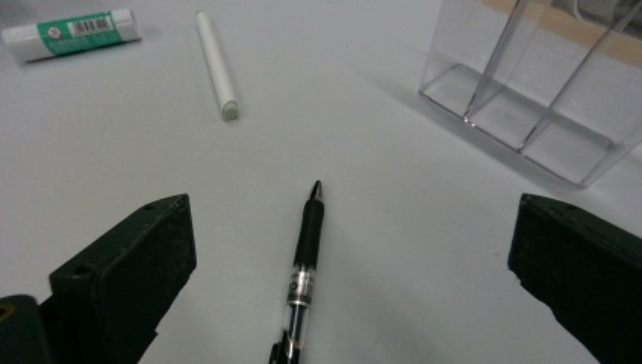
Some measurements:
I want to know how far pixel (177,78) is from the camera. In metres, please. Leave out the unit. 0.265
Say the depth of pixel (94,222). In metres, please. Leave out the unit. 0.187
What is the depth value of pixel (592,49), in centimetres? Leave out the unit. 16.1
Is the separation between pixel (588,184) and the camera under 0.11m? No
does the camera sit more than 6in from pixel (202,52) Yes
